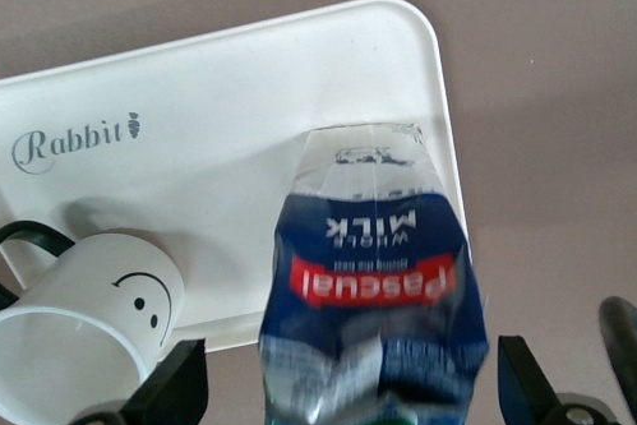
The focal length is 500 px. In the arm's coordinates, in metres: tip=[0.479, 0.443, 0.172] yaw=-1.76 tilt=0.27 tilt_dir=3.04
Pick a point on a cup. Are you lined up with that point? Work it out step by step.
Cup: at (63, 349)
Going straight down, the gripper lands at: (352, 345)
Gap right in the image ≈ -0.182 m
Gap up in the image ≈ -0.100 m
Image right, in the arm's axes = (cos(yaw), sin(yaw)) = (cos(-1.76), sin(-1.76)) = (-0.188, -0.982)
Image up, in the arm's axes = (-sin(yaw), cos(yaw)) = (0.982, -0.188)
Move = gap right × image right + gap up × image up = -0.182 × (-0.188, -0.982) + (-0.100) × (0.982, -0.188) = (-0.064, 0.198) m
Goal = tip + move = (0.479, 0.443) + (-0.064, 0.198) = (0.415, 0.641) m
Length of the move = √((-0.064)² + 0.198²) = 0.208 m
Lined up (within 0.02 m)? 0.208 ≥ 0.02, so no
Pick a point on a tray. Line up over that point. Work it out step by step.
Tray: at (167, 143)
Going straight down, the gripper lands at: (352, 345)
Gap right in the image ≈ -0.121 m
Gap up in the image ≈ 0.013 m
Image right, in the arm's axes = (cos(yaw), sin(yaw)) = (cos(-1.76), sin(-1.76)) = (-0.188, -0.982)
Image up, in the arm's axes = (-sin(yaw), cos(yaw)) = (0.982, -0.188)
Move = gap right × image right + gap up × image up = -0.121 × (-0.188, -0.982) + 0.013 × (0.982, -0.188) = (0.036, 0.116) m
Goal = tip + move = (0.479, 0.443) + (0.036, 0.116) = (0.515, 0.559) m
Length of the move = √(0.036² + 0.116²) = 0.121 m
Lined up before the move (within 0.02 m)? 0.121 ≥ 0.02, so no
